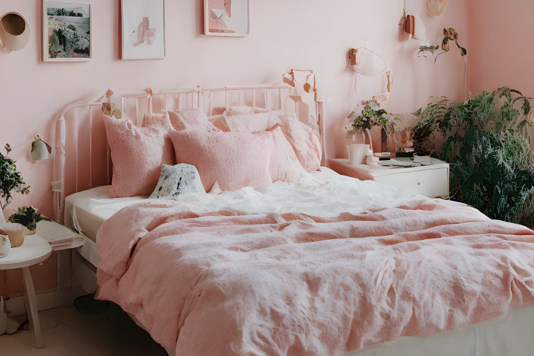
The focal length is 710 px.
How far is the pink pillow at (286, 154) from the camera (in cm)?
385.9
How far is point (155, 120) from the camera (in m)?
3.71
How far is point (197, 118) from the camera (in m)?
3.77
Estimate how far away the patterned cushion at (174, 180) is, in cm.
345.9
